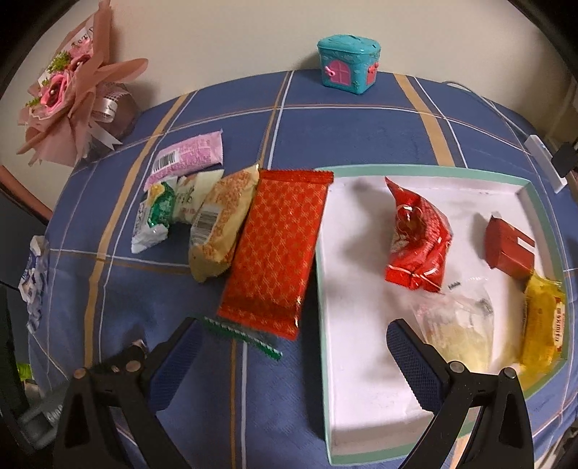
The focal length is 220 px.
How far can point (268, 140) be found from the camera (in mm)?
237

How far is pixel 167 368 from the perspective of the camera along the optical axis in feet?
0.220

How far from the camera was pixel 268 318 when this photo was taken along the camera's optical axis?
14.2 centimetres

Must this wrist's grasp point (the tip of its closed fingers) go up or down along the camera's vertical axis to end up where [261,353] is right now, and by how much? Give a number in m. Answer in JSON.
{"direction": "down", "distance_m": 0.042}

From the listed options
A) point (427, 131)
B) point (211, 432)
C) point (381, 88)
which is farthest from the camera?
point (381, 88)

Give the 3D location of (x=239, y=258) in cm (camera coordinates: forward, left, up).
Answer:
(15.5, 3.8, -0.4)

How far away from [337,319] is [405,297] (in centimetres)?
5.7

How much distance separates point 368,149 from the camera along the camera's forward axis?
21.5 cm

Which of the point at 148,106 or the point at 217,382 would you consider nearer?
the point at 217,382

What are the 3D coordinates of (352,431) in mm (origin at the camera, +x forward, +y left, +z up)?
(127, -47, -138)

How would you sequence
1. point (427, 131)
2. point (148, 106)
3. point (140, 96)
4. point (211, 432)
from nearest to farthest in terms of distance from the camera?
point (211, 432), point (427, 131), point (140, 96), point (148, 106)

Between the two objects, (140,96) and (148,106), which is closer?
(140,96)

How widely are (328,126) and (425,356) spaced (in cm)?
25.4

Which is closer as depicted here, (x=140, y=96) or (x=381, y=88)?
(x=381, y=88)

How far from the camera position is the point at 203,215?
166 mm

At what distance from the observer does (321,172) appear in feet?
0.517

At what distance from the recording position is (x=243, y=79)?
324 mm

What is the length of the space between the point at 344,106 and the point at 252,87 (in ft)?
0.574

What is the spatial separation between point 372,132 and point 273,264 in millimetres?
200

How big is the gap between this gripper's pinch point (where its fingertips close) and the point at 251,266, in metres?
0.046

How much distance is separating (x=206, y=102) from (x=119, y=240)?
0.904ft

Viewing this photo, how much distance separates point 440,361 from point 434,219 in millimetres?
96

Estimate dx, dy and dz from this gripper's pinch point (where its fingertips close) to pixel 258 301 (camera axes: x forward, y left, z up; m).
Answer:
(0.017, 0.024, 0.005)

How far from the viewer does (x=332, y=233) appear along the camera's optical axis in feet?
0.607

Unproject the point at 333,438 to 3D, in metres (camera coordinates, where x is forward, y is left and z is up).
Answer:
(0.126, -0.032, -0.144)

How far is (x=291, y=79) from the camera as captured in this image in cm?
29.7

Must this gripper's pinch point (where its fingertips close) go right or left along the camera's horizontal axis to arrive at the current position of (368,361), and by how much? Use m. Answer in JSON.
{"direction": "right", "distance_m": 0.055}
